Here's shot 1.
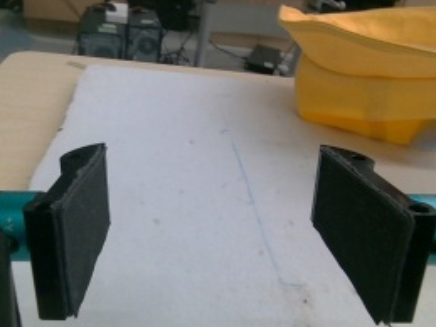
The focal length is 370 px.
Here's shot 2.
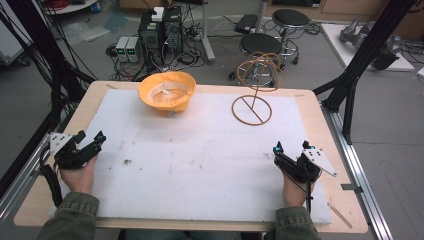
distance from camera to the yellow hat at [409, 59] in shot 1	24.2 cm
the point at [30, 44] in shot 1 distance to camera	201.6 cm
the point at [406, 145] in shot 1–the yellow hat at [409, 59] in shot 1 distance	11.8 cm
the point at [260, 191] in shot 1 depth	24.5 cm
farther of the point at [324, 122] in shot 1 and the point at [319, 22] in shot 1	the point at [324, 122] in shot 1
